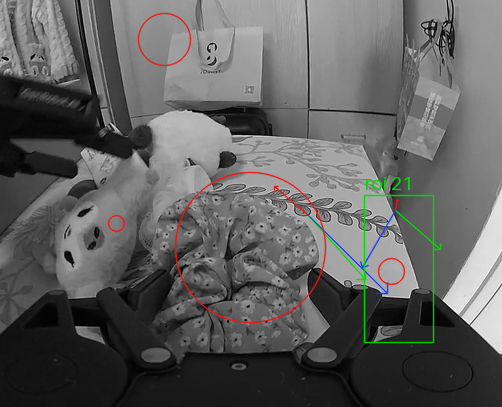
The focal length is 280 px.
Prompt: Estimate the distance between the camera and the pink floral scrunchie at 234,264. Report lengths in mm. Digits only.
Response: 121

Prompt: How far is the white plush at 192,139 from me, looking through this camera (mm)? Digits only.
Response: 232

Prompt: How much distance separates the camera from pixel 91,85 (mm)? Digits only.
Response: 728

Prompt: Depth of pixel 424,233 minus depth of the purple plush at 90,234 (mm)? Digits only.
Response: 522

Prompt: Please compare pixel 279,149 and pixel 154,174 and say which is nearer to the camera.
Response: pixel 154,174

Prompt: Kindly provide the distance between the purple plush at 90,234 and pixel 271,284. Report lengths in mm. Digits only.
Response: 113

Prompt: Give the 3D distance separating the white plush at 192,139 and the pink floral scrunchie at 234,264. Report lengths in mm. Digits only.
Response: 144

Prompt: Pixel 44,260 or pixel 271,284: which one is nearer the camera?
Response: pixel 271,284

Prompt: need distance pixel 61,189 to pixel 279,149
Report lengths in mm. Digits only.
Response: 266

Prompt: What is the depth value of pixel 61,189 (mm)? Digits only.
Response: 276

